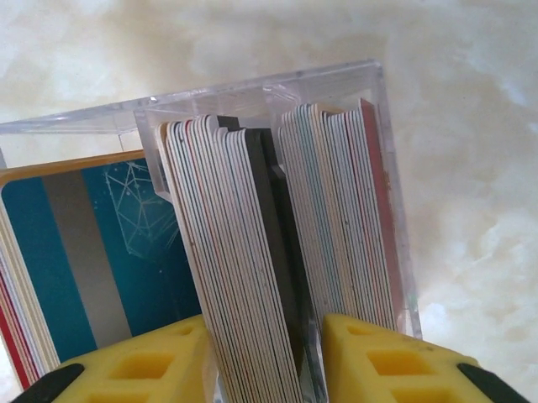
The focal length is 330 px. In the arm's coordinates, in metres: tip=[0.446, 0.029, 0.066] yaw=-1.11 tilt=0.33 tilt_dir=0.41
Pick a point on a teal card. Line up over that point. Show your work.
Teal card: pixel (93, 253)
Where the gripper would land: (271, 329)
Error right in the picture ≈ -0.042 m
Error up in the picture ≈ 0.026 m
Picture right, in the arm's axes = (cos(yaw), sin(yaw)) = (cos(-1.11), sin(-1.11)) = (0.445, -0.896)
Picture up, in the arm's axes = (-sin(yaw), cos(yaw)) = (0.896, 0.445)
Move = error right · picture right + error up · picture up = -0.042 · (0.445, -0.896) + 0.026 · (0.896, 0.445) = (0.005, 0.049) m
Goal = tip + move = (0.446, 0.029) + (0.005, 0.049) = (0.451, 0.078) m
Distance to move = √(0.005² + 0.049²) = 0.049 m
Lined up before the move (within 0.02 m)? 0.049 ≥ 0.02, so no
